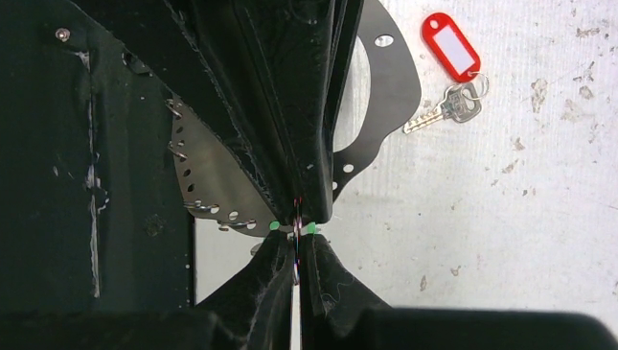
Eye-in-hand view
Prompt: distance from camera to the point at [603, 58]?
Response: 28 centimeters from the camera.

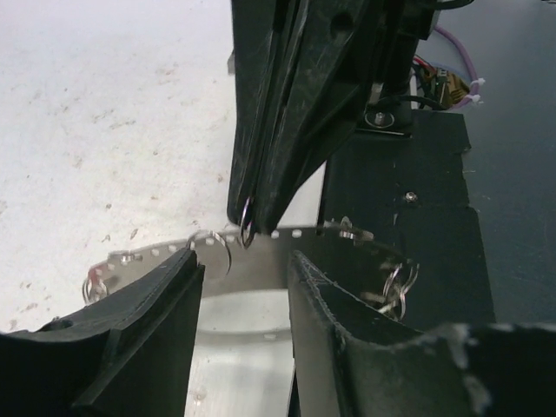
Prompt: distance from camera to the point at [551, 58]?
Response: 50 centimeters from the camera.

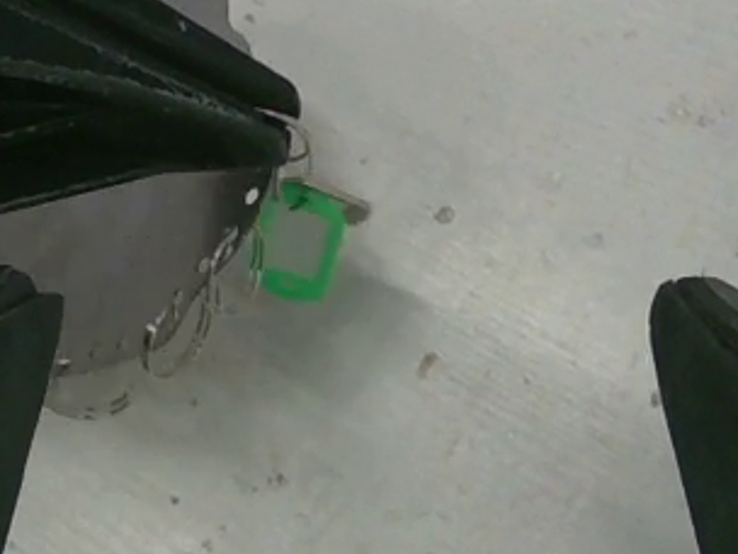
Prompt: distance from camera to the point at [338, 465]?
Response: 29 centimeters from the camera.

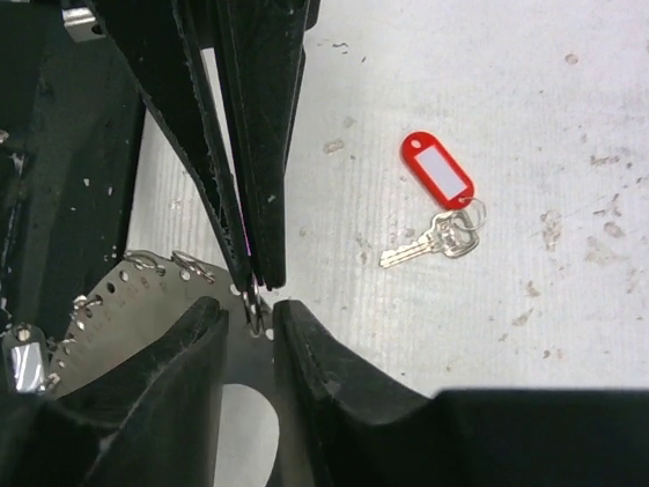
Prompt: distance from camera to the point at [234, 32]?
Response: 10 centimeters from the camera.

